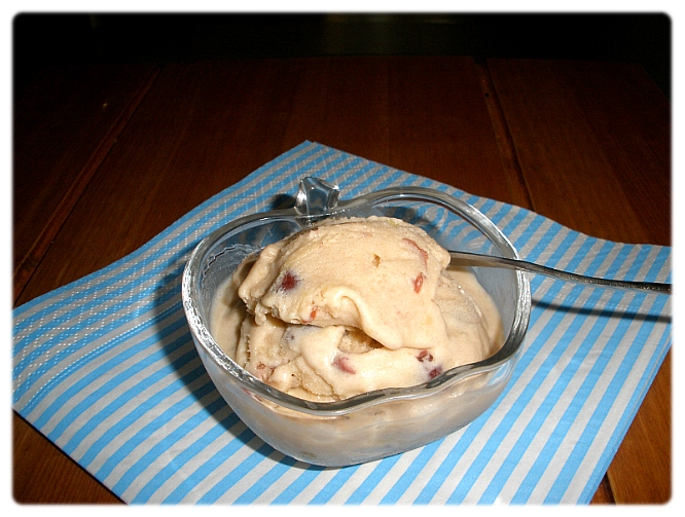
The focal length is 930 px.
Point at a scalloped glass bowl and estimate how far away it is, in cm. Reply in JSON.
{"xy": [383, 406], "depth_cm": 29.8}
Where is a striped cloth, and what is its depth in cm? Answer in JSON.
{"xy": [208, 455], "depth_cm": 34.2}
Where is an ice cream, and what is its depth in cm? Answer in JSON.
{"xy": [354, 311], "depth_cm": 31.5}
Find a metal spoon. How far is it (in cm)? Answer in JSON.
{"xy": [556, 272], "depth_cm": 35.4}
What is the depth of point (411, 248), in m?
0.337
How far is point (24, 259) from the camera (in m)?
0.428
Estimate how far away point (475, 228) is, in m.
0.371
